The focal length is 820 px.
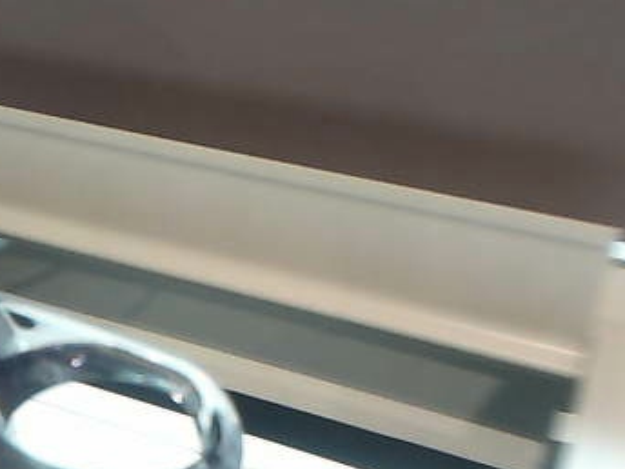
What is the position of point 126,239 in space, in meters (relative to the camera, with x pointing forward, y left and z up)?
(0.406, 0.092, -0.002)

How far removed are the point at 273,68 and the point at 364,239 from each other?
83mm

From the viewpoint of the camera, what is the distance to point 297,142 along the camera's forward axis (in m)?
0.38

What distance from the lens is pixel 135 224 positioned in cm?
40.1

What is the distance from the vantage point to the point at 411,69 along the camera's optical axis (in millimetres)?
334

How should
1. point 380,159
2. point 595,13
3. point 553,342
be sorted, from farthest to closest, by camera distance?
point 380,159 > point 553,342 > point 595,13

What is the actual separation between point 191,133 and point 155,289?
0.08m

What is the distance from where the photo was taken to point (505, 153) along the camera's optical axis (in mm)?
343

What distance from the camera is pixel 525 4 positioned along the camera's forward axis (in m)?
0.30

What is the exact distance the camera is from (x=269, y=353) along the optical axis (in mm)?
346

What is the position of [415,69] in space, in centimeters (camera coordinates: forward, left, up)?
(33.3, -4.1, 6.6)

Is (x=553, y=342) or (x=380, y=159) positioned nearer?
(x=553, y=342)

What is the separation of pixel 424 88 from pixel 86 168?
16.4 centimetres

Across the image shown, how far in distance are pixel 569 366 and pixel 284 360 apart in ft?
0.38

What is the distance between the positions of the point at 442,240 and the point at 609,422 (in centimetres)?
9.5

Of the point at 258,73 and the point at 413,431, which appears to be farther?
the point at 258,73

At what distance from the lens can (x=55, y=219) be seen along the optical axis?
418 millimetres

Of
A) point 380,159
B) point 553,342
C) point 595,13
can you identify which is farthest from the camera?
point 380,159

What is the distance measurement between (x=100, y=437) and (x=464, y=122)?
0.19m

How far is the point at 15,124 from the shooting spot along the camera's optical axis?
1.293ft

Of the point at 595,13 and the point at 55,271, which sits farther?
the point at 55,271

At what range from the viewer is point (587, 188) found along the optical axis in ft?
1.12

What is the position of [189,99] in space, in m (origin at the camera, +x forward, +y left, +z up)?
(0.390, 0.058, 0.063)
